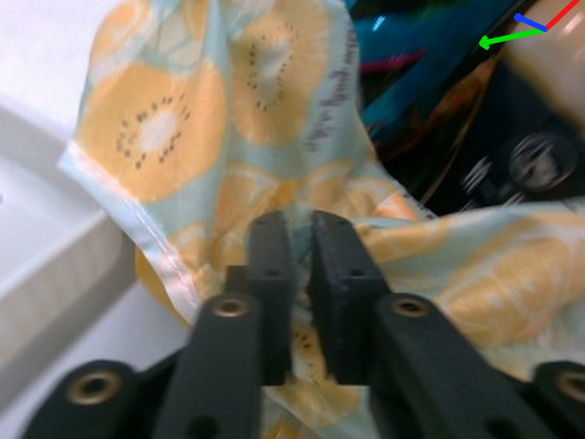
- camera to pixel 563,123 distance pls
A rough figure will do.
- ~10 cm
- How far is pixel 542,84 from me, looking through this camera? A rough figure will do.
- ~10 cm
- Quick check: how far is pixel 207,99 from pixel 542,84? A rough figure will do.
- ~8 cm
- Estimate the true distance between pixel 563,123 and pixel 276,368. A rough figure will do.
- ~9 cm
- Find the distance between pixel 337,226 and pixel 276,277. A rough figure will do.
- ~2 cm
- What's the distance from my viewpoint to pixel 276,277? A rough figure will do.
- ~8 cm
